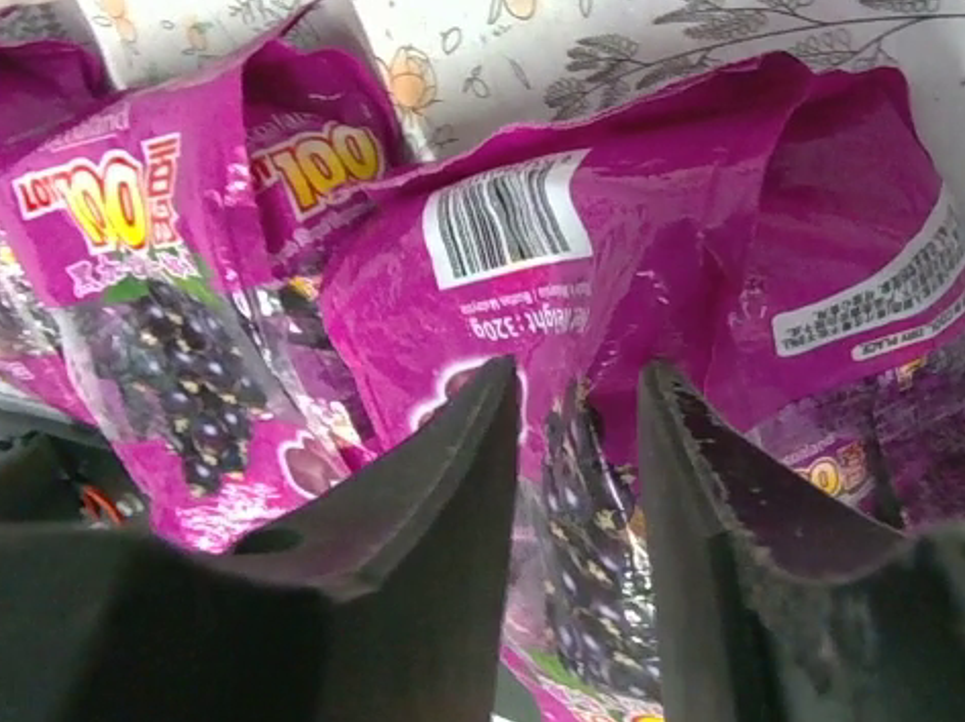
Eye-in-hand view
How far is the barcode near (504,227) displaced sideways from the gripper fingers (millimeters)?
14 mm to the left
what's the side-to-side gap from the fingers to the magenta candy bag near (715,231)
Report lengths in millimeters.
22 mm to the right
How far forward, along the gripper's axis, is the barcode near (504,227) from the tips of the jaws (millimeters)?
32 mm
